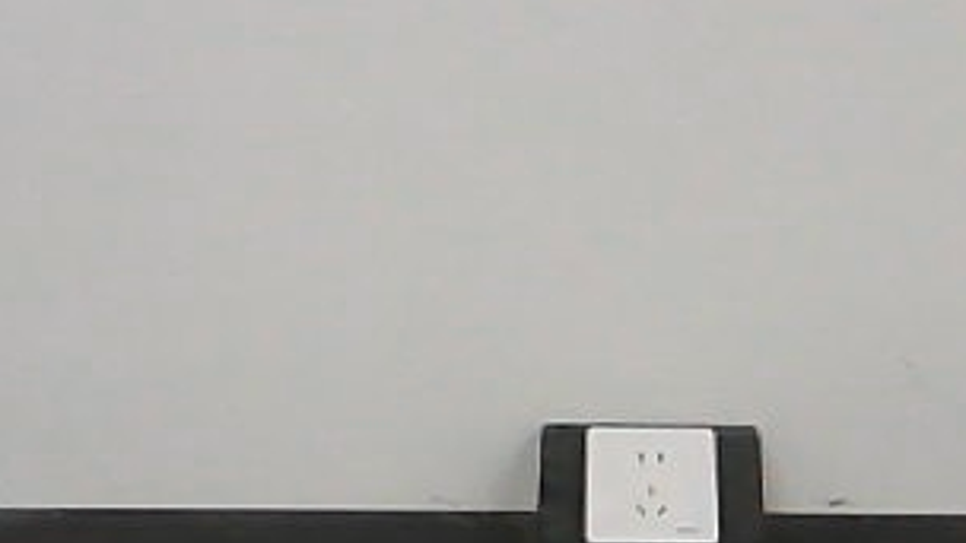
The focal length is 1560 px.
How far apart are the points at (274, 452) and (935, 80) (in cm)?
49.6
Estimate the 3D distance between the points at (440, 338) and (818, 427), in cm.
26.0
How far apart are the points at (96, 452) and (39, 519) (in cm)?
6.5
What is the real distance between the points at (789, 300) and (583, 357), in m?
0.141
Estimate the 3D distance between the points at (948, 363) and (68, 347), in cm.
58.1
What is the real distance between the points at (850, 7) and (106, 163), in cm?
47.0
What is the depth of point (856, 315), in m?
1.018
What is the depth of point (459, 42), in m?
0.947
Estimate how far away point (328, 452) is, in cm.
106.6
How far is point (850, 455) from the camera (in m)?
1.060
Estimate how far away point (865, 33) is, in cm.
94.2
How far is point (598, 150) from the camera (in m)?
0.976
